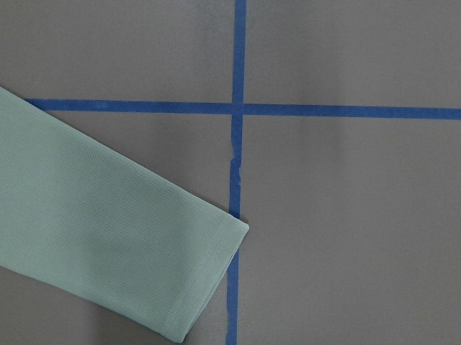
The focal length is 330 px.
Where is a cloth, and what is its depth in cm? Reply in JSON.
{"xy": [95, 226], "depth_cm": 30.2}
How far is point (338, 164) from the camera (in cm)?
30.0
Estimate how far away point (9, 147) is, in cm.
29.7
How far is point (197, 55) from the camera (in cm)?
29.6
